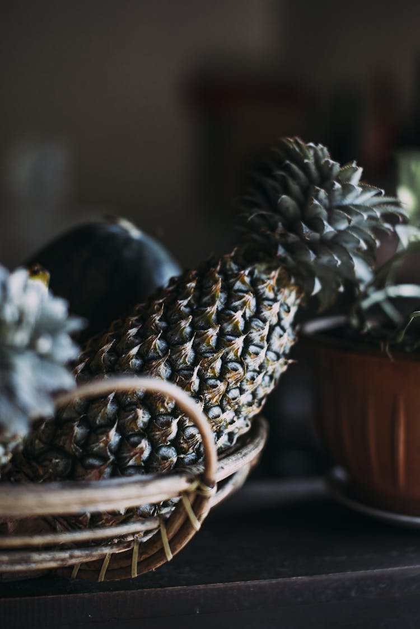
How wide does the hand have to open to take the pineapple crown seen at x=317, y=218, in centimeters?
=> 11cm
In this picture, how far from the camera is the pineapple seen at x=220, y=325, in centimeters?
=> 58cm
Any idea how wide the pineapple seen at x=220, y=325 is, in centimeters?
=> 10cm
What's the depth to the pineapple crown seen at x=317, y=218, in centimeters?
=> 61cm
